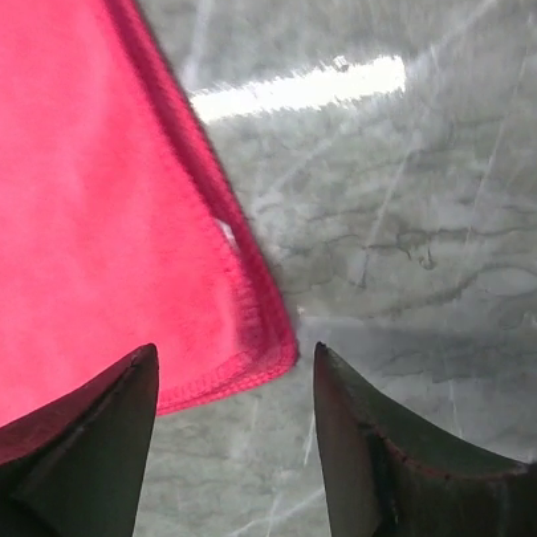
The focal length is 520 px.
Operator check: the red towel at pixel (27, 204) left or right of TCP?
Left
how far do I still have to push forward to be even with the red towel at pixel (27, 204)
About 3.2 in
